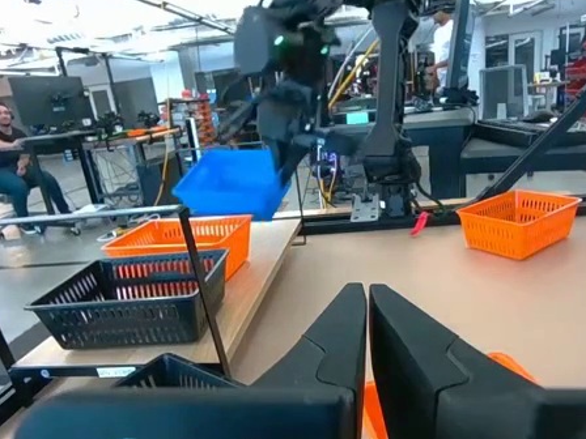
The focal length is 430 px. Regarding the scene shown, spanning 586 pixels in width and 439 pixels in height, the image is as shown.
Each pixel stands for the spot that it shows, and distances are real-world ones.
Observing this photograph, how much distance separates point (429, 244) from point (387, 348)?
2.026ft

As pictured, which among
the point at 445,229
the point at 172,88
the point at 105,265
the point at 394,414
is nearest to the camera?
the point at 394,414

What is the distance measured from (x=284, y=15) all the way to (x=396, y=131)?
0.285m

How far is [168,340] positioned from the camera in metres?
0.400

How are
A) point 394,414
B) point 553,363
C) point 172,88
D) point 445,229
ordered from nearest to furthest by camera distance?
point 394,414
point 553,363
point 445,229
point 172,88

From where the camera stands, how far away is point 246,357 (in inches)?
17.20

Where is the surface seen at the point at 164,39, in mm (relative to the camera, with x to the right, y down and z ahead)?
(-1097, -1543, 3749)

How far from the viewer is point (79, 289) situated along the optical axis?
1.570 feet

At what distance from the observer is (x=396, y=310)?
0.085 m

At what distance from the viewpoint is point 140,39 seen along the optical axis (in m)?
3.750

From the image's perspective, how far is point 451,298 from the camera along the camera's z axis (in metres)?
0.490

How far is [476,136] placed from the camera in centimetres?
119.9

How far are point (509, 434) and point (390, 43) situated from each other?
2.410 ft

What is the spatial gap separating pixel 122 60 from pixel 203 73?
697 millimetres

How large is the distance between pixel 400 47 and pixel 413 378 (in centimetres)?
71.1

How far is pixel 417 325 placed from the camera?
0.077 meters

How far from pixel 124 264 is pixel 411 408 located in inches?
19.91

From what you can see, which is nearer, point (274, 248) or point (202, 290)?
point (202, 290)

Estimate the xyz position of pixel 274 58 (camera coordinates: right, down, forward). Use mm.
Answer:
(-20, -183, 486)

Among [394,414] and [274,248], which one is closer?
[394,414]

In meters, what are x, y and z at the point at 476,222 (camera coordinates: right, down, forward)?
(0.276, 0.005, 0.614)

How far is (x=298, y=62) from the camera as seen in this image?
1.714 feet

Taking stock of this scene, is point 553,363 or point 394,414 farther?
point 553,363
